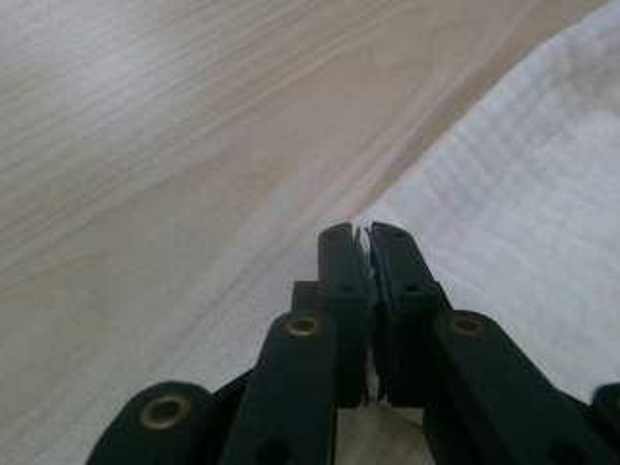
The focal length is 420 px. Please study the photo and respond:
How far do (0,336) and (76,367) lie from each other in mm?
21

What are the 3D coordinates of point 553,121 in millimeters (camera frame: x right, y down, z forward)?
(81, -37, 137)

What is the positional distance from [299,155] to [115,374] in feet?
0.265

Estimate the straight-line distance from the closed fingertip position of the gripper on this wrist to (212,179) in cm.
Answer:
5.2

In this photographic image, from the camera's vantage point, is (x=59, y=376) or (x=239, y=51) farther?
(x=239, y=51)

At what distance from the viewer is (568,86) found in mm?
147

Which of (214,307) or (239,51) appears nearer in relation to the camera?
(214,307)

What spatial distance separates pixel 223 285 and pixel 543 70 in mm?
131

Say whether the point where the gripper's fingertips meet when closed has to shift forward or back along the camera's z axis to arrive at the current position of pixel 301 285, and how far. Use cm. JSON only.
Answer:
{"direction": "back", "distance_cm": 2.6}

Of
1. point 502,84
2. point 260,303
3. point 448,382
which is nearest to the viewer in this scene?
point 448,382

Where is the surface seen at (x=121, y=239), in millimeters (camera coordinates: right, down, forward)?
(-53, 2, 118)

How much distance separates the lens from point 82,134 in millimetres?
135

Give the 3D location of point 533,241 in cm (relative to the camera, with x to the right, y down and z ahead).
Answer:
(5.7, 0.2, 10.4)

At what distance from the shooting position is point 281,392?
56 millimetres

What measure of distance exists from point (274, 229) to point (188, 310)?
32 mm

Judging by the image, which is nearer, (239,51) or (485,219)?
(485,219)

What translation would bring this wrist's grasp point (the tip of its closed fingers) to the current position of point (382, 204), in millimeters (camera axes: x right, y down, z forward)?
(7, -15, 3)

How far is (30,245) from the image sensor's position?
0.116m

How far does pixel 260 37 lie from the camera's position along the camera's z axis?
16.3cm

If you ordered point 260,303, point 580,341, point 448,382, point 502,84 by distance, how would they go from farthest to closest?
point 502,84 > point 260,303 > point 580,341 > point 448,382

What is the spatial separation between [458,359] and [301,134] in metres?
0.098

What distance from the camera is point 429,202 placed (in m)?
0.109

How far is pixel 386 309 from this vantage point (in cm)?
7.7

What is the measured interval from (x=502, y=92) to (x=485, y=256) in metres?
0.067

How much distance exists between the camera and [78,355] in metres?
0.103

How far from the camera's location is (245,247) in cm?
11.9

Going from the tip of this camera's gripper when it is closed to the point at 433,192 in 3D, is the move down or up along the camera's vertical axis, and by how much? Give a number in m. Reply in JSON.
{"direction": "up", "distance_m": 0.018}
